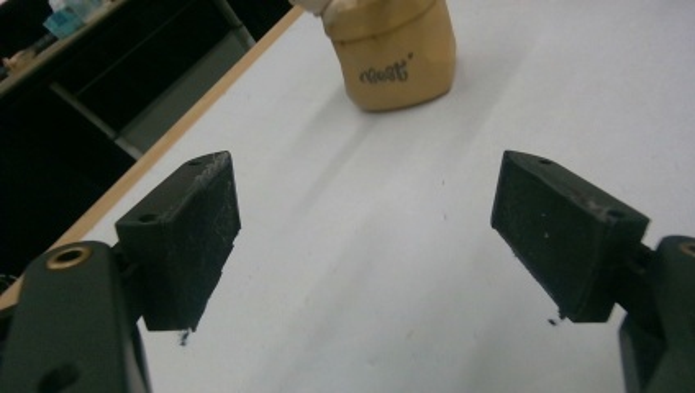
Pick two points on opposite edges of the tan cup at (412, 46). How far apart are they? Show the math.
Actual span ≈ 7.3 cm
Edges: (341, 63), (453, 37)
Apparent span = √((453 - 341)² + (63 - 37)²) = 115 px
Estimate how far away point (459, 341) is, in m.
0.145
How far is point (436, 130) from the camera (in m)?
0.225
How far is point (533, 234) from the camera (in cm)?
9.0
